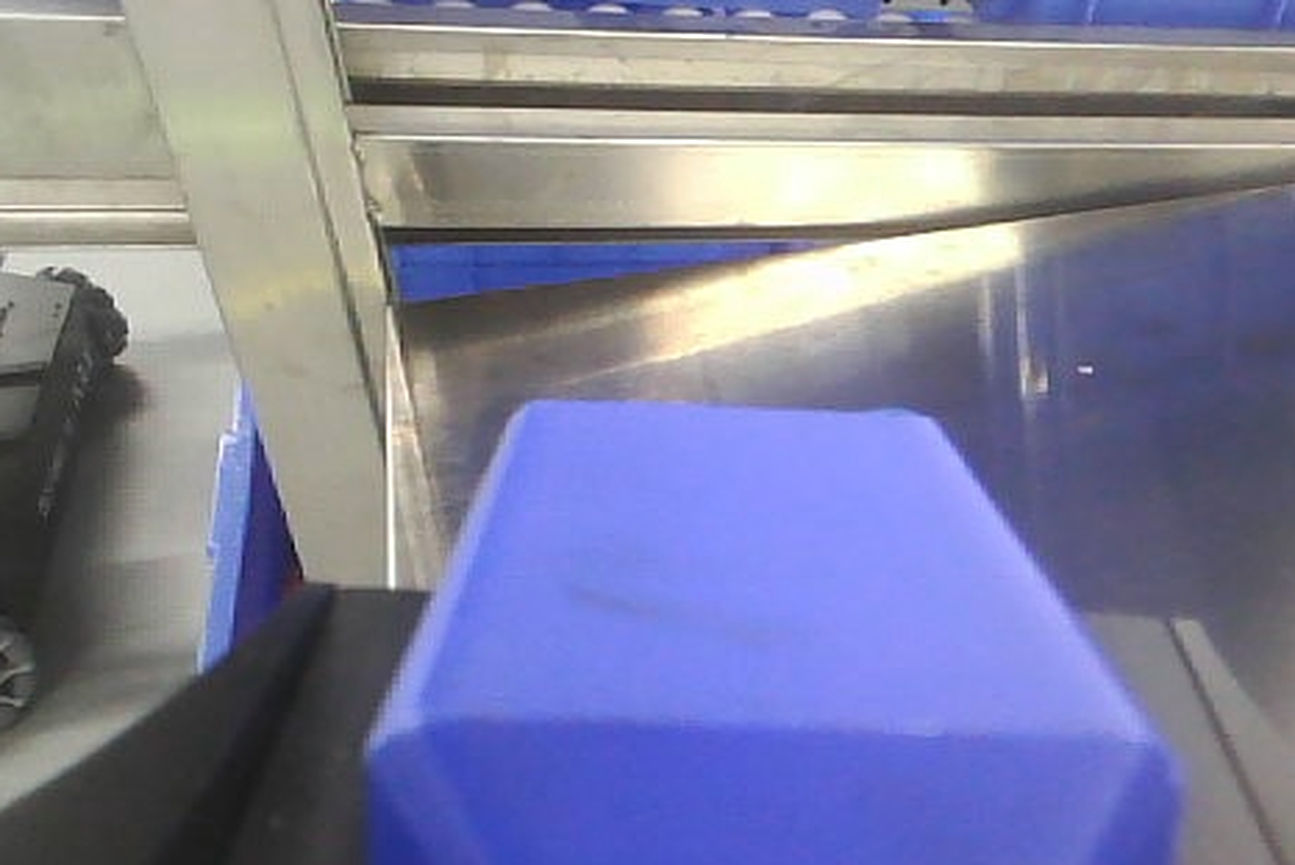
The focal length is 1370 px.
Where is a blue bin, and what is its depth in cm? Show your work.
Pixel: (768, 785)
Endpoints: (368, 769), (1174, 769)
Size in the image = 1174 - 368 = 806 px
Actual size ≈ 4.1 cm
Depth = focal length * actual size / size in the image = 1370 * 4.1 / 806 = 7.0 cm
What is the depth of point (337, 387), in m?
0.556
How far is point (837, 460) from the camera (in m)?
0.112
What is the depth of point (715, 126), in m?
0.557
